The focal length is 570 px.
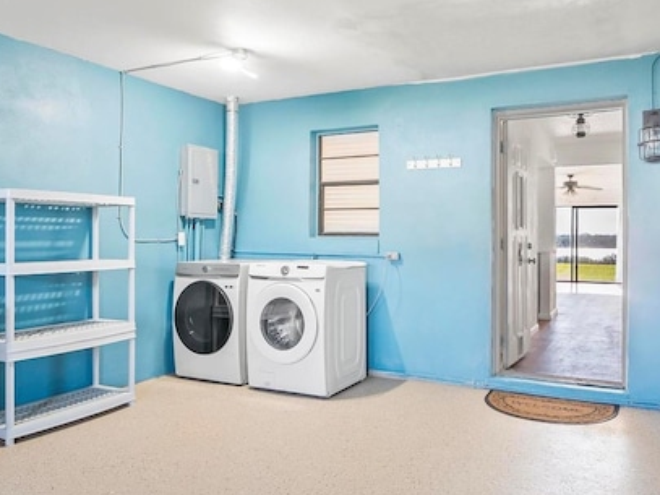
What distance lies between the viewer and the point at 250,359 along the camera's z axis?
4.23 meters

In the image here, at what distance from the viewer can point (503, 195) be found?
4438 mm

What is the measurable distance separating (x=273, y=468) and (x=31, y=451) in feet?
4.29

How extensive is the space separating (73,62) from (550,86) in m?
3.28

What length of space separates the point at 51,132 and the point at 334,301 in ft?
7.16

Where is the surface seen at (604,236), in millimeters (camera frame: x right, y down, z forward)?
(7593, -308, 15508)

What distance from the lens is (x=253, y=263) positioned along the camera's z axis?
432cm

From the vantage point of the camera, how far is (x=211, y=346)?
14.5 feet

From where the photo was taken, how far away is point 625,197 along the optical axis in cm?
374

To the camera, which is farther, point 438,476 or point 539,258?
point 539,258

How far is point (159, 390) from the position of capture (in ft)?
13.9

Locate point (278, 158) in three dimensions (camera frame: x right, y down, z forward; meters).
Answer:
(-0.46, -0.79, 5.11)

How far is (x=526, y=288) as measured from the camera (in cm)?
549

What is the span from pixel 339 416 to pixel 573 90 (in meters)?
2.73

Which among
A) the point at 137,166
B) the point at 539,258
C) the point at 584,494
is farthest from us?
the point at 539,258

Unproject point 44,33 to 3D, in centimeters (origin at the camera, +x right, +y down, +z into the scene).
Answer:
(-169, -127, 350)

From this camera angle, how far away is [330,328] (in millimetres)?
4021

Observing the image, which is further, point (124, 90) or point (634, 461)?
point (124, 90)

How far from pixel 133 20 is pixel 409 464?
2.83 meters

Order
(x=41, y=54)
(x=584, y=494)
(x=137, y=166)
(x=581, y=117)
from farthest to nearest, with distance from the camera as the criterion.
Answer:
(x=581, y=117)
(x=137, y=166)
(x=41, y=54)
(x=584, y=494)

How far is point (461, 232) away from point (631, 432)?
180cm

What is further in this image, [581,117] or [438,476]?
[581,117]

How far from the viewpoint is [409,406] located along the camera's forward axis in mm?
3787
